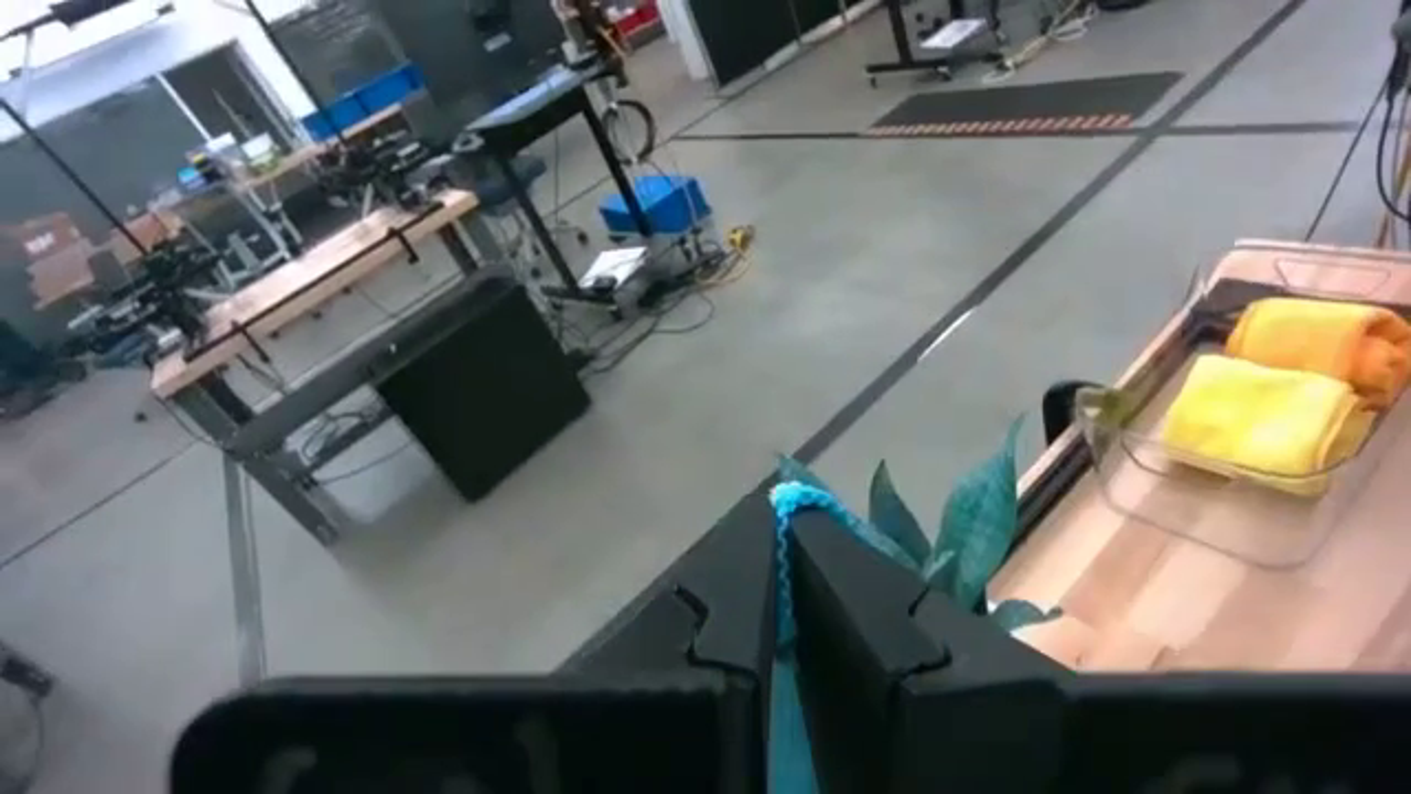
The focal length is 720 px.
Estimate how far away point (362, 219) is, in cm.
304.4
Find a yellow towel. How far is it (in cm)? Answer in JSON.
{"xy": [1266, 426], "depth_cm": 53.0}
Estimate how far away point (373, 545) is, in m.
2.668
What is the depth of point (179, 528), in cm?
341.2
